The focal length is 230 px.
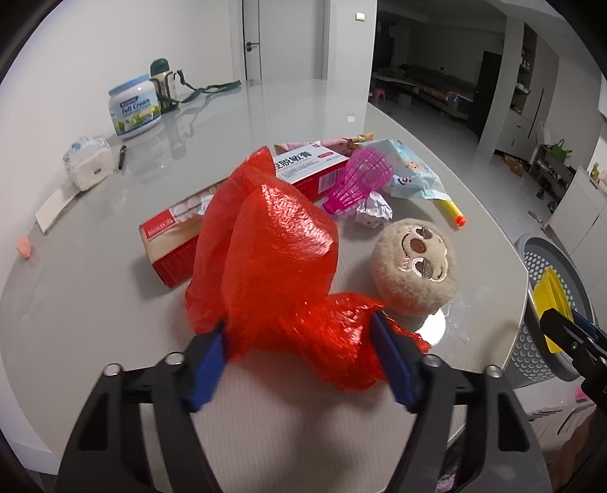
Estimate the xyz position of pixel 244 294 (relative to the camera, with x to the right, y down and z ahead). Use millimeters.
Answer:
(-24, 17, 94)

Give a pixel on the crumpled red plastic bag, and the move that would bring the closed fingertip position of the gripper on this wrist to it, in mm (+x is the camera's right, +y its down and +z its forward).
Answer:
[273,266], offset (-12, -30, -36)

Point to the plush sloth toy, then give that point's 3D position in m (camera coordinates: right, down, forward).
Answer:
[415, 266], at (0.071, 0.008, 0.136)

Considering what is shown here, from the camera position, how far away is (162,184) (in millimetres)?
267

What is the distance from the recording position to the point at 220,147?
0.33 m

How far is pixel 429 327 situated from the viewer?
0.15 meters

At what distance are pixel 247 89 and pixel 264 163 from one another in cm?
80.3

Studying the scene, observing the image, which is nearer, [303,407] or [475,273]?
[303,407]

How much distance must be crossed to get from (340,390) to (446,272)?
4.04 inches

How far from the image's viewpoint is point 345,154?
27.7cm

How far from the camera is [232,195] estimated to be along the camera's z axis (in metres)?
0.11

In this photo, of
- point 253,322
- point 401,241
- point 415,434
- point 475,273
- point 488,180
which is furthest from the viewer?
point 488,180

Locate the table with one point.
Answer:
(95, 284)

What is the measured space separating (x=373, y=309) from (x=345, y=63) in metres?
2.36

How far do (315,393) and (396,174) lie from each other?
0.21 m

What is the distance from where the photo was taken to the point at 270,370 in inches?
5.25

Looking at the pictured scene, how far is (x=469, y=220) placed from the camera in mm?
230

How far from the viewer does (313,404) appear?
0.392 ft

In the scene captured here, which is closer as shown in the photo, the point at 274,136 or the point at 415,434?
the point at 415,434

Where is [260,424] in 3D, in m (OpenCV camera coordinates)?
(-0.026, 0.102, 0.110)
